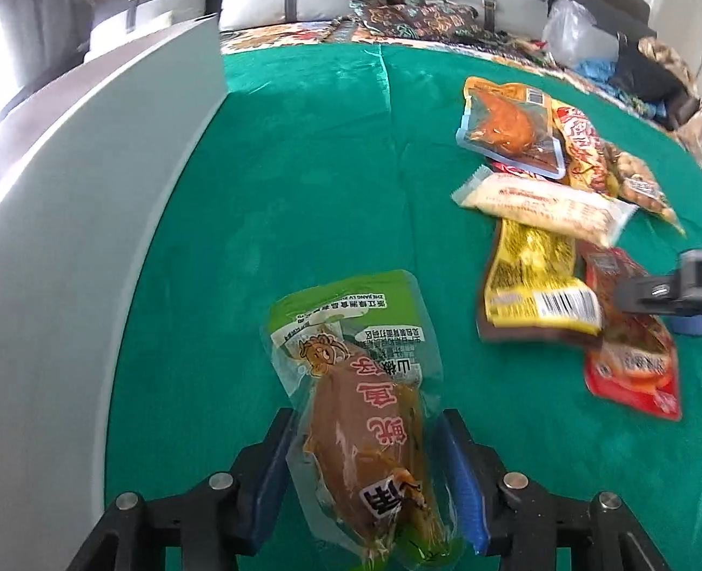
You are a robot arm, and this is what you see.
The estimated depth of the point at column 354, row 559 from the camera is 7.7 cm.
Comparing the point at column 470, row 463 with the point at column 528, row 516, the object at greater depth is the point at column 470, row 463.
Seen from the camera, the point at column 599, row 237 lies at a depth of 12.9 cm.
The depth at the point at column 421, row 484 is 8.6 cm.
Of the point at column 374, row 131 and the point at column 267, row 189, the one in front from the camera's view is the point at column 267, row 189.
From the point at column 354, row 559 to the point at column 470, row 463 it is 4.9 cm.
